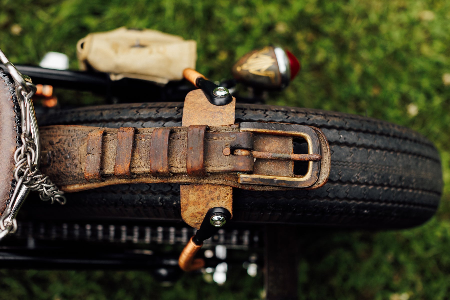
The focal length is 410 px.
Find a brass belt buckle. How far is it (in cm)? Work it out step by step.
Position in the image: (312, 157)
Opposite edges: (236, 153), (329, 161)
Apparent size = sqrt((329 - 236)**2 + (161 - 153)**2) = 93 px
True size ~ 7.9 cm
Depth = focal length * true size / apparent size = 410 * 7.9 / 93 = 34.8 cm
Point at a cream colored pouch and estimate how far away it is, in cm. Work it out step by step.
Position in the image: (137, 55)
Opposite edges: (76, 51), (196, 58)
Apparent size = sqrt((196 - 76)**2 + (58 - 51)**2) = 120 px
True size ~ 13.9 cm
Depth = focal length * true size / apparent size = 410 * 13.9 / 120 = 47.5 cm
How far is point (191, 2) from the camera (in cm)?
68.4
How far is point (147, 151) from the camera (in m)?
0.359
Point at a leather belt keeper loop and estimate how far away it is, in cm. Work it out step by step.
Position in the image: (94, 156)
Opposite edges: (92, 182), (96, 129)
Apparent size = sqrt((96 - 92)**2 + (182 - 129)**2) = 53 px
True size ~ 4.7 cm
Depth = focal length * true size / apparent size = 410 * 4.7 / 53 = 36.4 cm
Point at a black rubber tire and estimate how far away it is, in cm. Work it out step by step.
Position in the image: (349, 194)
Opposite edges: (28, 207), (441, 178)
Apparent size = sqrt((441 - 28)**2 + (207 - 178)**2) = 414 px
True size ~ 39.9 cm
Depth = focal length * true size / apparent size = 410 * 39.9 / 414 = 39.5 cm
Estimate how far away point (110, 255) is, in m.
0.482
